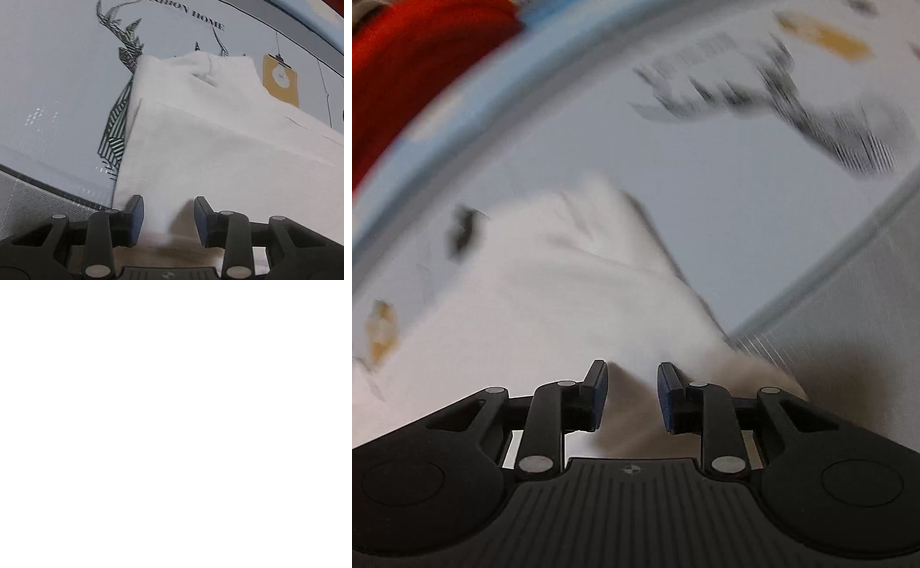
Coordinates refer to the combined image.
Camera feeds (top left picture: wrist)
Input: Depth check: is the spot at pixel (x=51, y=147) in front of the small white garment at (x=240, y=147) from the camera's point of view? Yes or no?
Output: yes
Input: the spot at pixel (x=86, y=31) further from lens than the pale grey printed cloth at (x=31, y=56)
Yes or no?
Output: yes
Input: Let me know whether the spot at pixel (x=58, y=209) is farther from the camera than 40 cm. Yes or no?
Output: no
